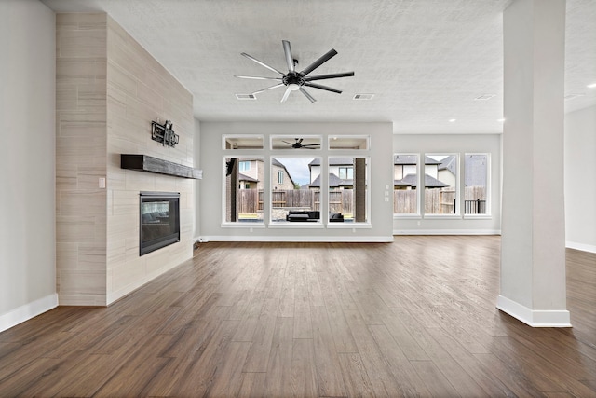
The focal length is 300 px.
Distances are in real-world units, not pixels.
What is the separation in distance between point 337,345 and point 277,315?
790mm

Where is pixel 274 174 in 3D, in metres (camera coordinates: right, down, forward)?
(-0.64, -0.65, 8.02)

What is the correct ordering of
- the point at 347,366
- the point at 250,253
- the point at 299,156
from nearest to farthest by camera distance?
the point at 347,366
the point at 250,253
the point at 299,156

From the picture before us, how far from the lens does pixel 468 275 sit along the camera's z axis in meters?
4.56

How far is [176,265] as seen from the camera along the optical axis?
5020 mm

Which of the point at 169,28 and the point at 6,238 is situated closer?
the point at 6,238

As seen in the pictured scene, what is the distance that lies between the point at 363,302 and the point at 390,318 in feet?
1.53

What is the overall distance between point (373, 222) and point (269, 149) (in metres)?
3.33

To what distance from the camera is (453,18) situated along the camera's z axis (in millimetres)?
3289

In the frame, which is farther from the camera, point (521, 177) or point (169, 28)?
point (169, 28)

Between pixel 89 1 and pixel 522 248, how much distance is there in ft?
16.1

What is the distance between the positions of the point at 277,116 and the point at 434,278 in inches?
194

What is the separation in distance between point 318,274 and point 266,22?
3.40 m

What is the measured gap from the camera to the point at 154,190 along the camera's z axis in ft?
14.0

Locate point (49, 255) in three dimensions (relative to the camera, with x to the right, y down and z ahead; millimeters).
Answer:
(-2592, 593, 3129)

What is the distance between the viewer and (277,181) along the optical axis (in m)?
8.06

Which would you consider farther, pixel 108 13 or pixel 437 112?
pixel 437 112

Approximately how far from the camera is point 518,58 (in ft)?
9.53

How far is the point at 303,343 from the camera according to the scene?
7.81ft

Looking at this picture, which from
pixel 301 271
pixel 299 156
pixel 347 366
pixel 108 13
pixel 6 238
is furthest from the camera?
pixel 299 156

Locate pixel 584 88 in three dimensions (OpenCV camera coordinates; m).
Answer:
(5.20, -2.01, 5.44)

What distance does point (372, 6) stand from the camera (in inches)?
121

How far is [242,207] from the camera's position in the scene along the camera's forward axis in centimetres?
809
